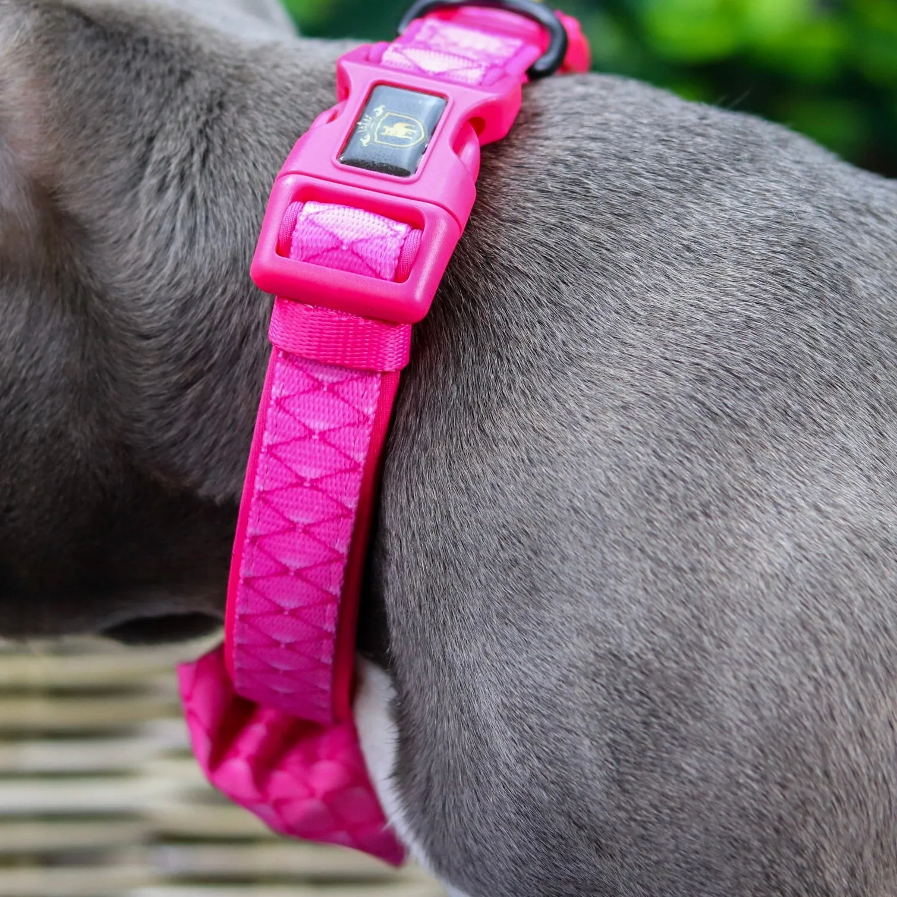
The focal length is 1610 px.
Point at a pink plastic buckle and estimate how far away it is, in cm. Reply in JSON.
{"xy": [389, 192], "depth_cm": 33.6}
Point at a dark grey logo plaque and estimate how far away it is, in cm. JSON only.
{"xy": [393, 131], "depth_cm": 34.4}
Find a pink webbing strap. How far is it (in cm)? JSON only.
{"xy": [315, 475], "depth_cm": 34.6}
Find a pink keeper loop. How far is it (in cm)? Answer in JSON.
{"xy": [338, 336], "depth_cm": 33.9}
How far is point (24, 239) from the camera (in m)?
0.368
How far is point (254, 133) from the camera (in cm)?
37.7
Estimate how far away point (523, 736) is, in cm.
34.3
